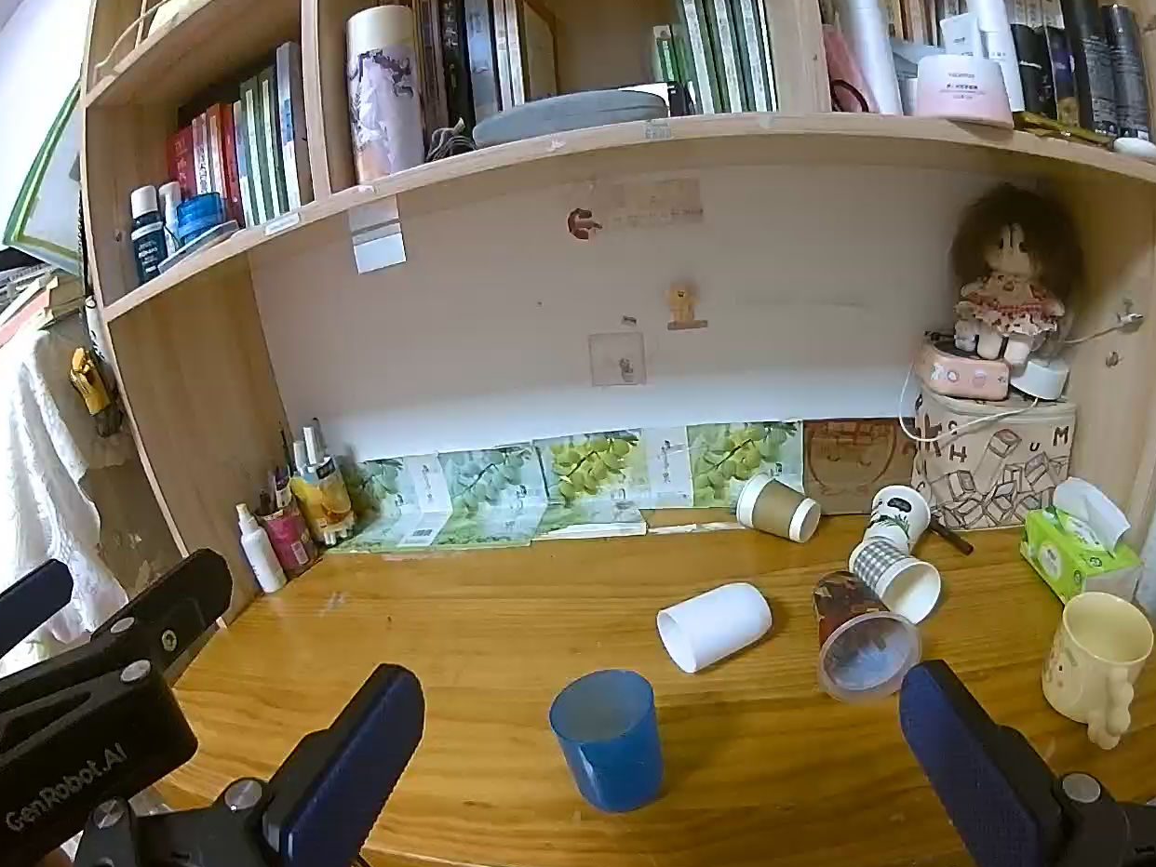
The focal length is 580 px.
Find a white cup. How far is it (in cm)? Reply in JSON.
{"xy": [709, 626], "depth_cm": 49.6}
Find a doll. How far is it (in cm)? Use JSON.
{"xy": [1014, 253], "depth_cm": 53.5}
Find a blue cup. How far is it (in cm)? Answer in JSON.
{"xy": [600, 719], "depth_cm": 35.0}
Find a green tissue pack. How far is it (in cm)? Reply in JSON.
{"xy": [1061, 547], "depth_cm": 50.1}
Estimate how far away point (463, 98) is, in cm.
44.1
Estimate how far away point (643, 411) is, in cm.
76.3
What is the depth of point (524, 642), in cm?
57.4
